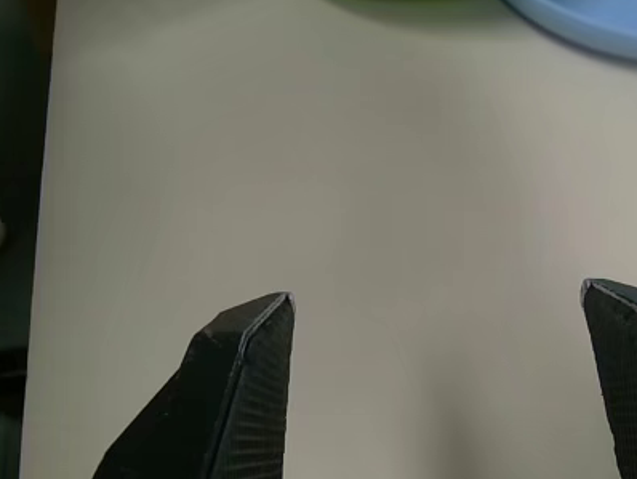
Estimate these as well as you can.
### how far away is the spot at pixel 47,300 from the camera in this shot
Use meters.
0.225

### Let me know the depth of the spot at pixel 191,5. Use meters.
0.337

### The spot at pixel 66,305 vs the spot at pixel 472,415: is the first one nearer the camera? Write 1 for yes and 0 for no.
0

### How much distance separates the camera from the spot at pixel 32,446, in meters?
0.191

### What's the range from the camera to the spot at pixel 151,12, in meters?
0.333

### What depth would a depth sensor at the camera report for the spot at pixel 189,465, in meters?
0.061

